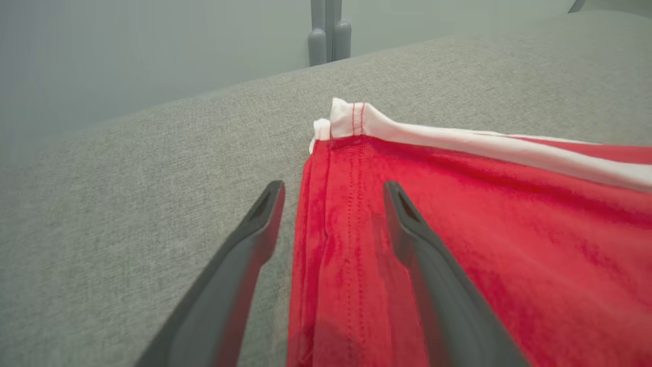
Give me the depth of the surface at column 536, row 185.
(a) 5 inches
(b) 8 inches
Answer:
(a) 5 inches
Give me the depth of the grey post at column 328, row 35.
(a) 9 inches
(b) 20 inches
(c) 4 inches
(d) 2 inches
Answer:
(b) 20 inches
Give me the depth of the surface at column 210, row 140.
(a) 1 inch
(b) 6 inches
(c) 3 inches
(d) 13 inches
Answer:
(b) 6 inches
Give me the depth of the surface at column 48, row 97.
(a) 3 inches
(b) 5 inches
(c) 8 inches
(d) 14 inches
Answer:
(d) 14 inches
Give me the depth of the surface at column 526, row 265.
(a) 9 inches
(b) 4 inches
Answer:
(b) 4 inches
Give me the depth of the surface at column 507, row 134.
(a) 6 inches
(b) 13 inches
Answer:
(a) 6 inches
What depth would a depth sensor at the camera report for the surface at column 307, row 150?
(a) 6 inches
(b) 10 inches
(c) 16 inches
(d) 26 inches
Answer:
(a) 6 inches
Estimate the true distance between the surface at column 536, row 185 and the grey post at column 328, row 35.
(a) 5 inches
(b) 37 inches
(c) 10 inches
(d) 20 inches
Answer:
(d) 20 inches
